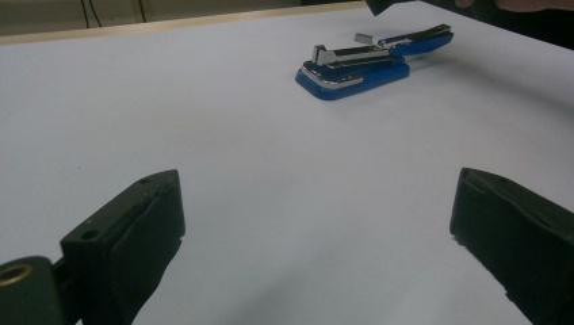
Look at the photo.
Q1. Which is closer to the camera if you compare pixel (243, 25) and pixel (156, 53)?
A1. pixel (156, 53)

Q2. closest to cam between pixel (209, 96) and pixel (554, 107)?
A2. pixel (209, 96)

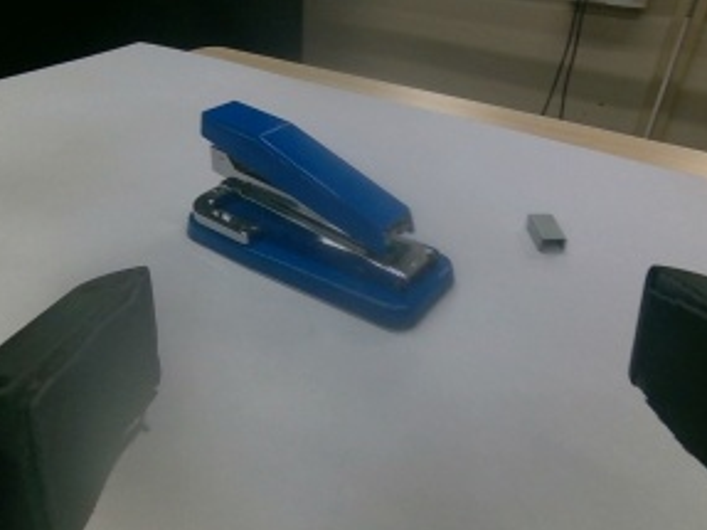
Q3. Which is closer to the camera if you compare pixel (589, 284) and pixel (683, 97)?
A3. pixel (589, 284)

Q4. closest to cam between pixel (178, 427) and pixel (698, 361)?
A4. pixel (698, 361)

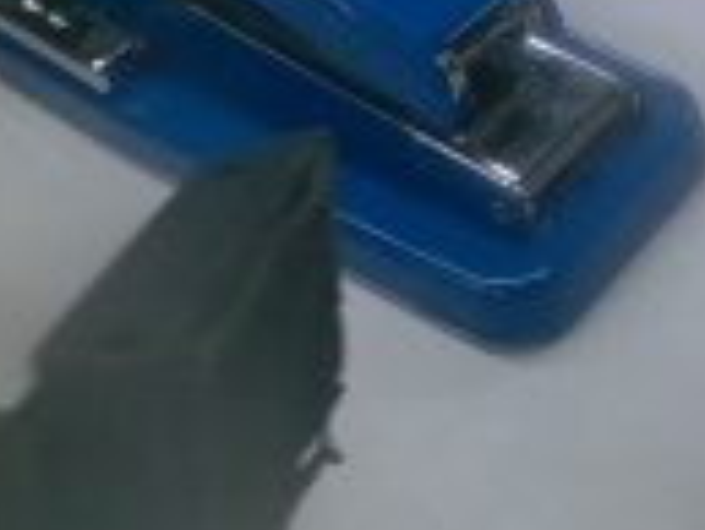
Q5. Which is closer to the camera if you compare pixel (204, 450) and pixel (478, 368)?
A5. pixel (204, 450)

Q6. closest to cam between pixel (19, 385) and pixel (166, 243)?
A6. pixel (166, 243)

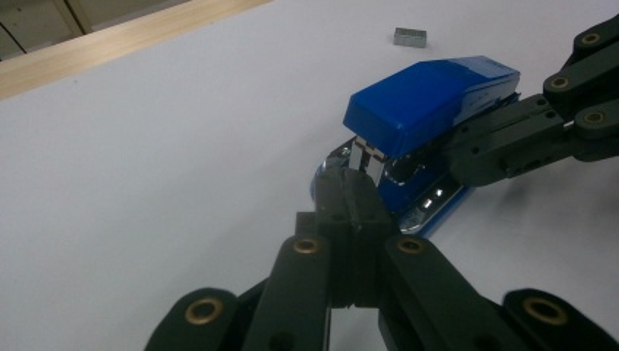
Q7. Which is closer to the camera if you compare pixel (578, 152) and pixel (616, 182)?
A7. pixel (578, 152)

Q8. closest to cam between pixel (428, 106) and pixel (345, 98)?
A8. pixel (428, 106)

